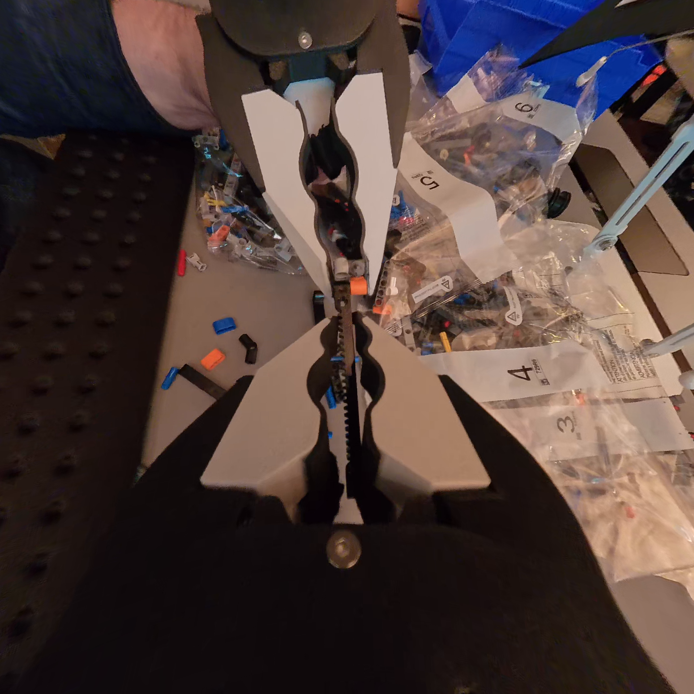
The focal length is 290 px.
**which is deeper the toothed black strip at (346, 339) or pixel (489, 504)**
the toothed black strip at (346, 339)

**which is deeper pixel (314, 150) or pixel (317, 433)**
pixel (314, 150)

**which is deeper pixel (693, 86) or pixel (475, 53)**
pixel (475, 53)

